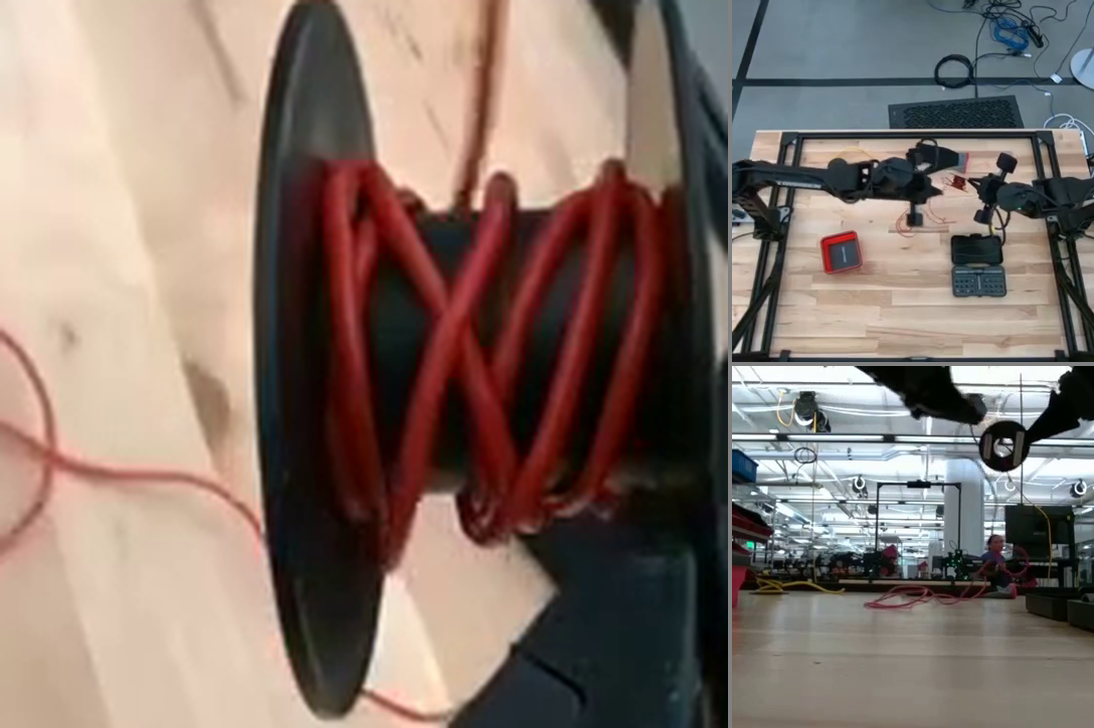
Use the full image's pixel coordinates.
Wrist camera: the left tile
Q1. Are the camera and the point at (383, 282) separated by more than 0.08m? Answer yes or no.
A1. Yes.

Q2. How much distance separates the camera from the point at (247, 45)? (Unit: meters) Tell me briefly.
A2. The depth of the point at (247, 45) is 0.461m.

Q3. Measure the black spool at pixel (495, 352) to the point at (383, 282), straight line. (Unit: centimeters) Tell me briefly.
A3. The black spool at pixel (495, 352) and the point at (383, 282) sit about 1.3cm from each other.

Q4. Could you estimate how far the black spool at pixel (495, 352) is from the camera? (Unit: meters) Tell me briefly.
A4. Seen from the camera, the black spool at pixel (495, 352) lies at a depth of 0.114m.

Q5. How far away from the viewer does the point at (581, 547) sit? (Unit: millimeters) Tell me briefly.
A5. The depth of the point at (581, 547) is 369mm.

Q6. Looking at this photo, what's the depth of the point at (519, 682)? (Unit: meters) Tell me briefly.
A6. The point at (519, 682) appears at a camera distance of 0.071m.

